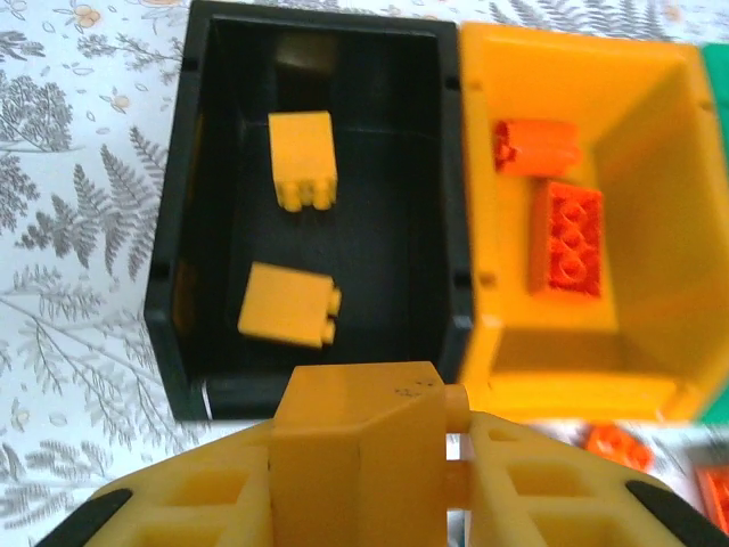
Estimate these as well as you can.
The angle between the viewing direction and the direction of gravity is 16 deg.
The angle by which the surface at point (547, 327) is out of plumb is 88 deg.
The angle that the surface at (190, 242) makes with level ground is 88 deg.
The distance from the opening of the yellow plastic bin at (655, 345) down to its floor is 7.5 centimeters.
